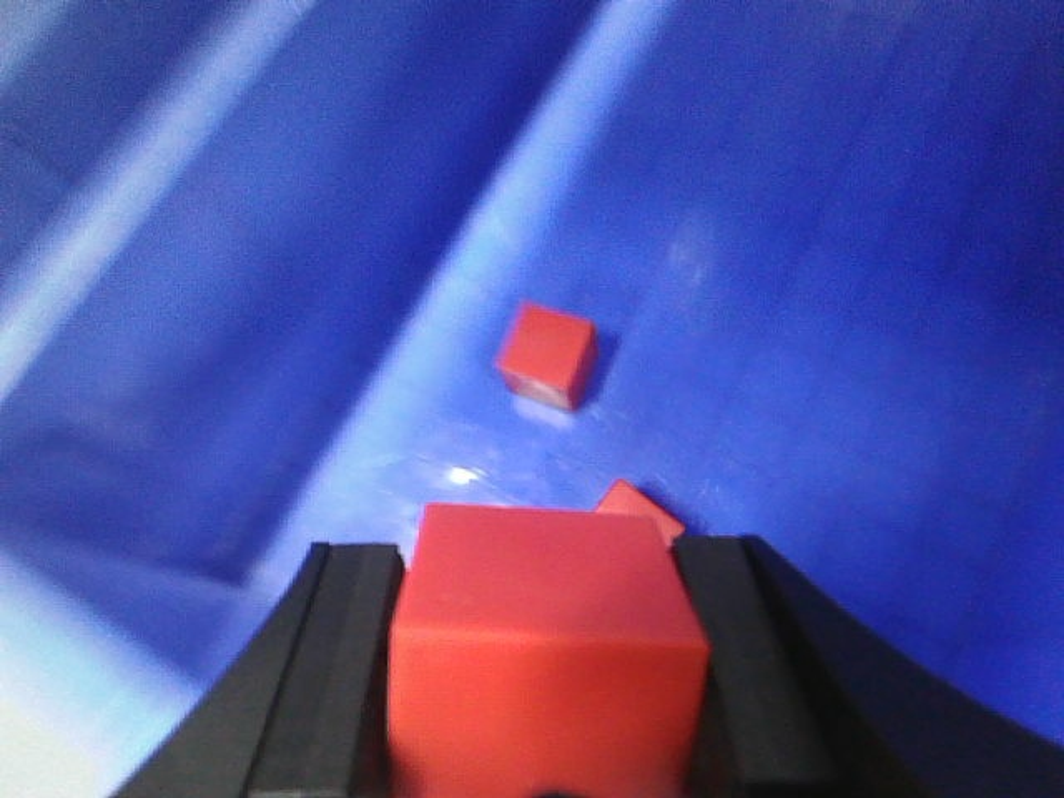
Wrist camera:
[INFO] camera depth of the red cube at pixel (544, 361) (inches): 14.7
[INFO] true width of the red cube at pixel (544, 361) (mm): 42
